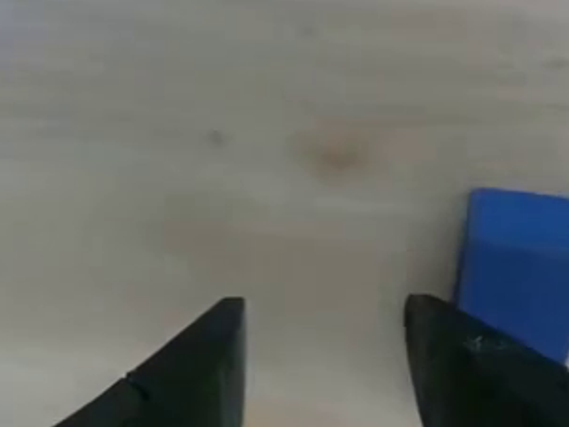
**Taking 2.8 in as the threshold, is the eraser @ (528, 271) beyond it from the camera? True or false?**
true

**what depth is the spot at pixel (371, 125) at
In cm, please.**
I'd estimate 9.7 cm.

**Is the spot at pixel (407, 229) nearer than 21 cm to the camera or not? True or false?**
true

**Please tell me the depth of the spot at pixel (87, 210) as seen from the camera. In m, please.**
Approximately 0.113 m.

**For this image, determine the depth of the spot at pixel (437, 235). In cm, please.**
I'd estimate 10.3 cm.

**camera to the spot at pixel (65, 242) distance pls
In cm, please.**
Its depth is about 11.7 cm.

